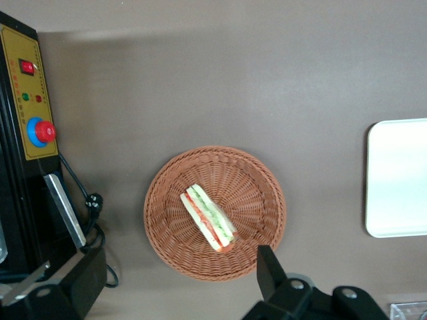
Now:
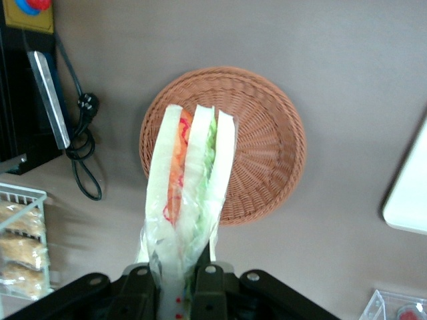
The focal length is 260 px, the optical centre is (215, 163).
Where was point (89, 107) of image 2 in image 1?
[96, 205]
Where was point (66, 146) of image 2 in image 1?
[83, 244]
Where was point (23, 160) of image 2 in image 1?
[47, 266]
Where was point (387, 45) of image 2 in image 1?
[317, 100]
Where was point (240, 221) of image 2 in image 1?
[248, 271]
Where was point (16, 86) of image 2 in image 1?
[36, 205]
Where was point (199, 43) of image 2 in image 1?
[175, 133]
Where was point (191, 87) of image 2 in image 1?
[177, 169]
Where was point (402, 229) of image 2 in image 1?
[389, 239]
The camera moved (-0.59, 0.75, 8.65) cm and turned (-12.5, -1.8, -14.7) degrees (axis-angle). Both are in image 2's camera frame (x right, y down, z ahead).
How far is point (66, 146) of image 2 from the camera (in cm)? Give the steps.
Match in image 1: (83, 244)
Lens distortion: small
With the camera's turn undone = (83, 244) rotated by (12.5, 1.8, 14.7) degrees = (88, 152)
Disparity in x = 88 − 66 = 22 px
Pixels from centre = 88 − 215 = -127 px
Depth = (focal length × move right − pixels from centre × move ahead) ÷ disparity = (260 × (-0.59) − (-127) × 8.65) ÷ 22 = (-153.4 − (-1098.55)) ÷ 22 = 945.15 ÷ 22 = 43.0 cm
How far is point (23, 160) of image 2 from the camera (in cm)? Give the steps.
Match in image 1: (47, 266)
Lens distortion: small
With the camera's turn undone = (47, 266) rotated by (12.5, 1.8, 14.7) degrees = (53, 163)
Disparity in x = 53 − 23 = 30 px
Pixels from centre = 53 − 215 = -162 px
Depth = (focal length × move right − pixels from centre × move ahead) ÷ disparity = (260 × (-0.59) − (-162) × 8.65) ÷ 30 = (-153.4 − (-1401.3)) ÷ 30 = 1247.9 ÷ 30 = 41.6 cm
